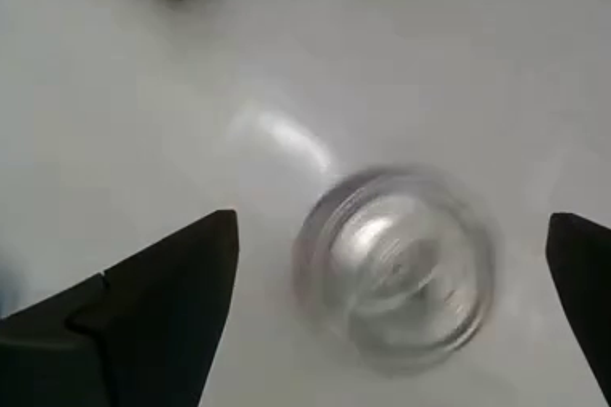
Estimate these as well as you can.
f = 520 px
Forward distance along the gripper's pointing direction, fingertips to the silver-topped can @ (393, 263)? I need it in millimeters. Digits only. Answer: 120
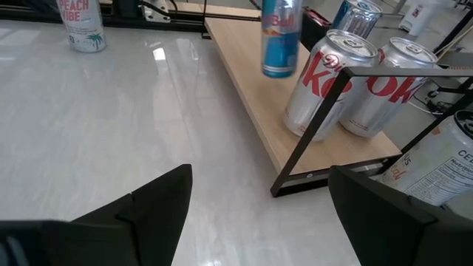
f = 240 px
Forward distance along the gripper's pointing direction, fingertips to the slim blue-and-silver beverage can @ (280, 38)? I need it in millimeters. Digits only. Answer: 250
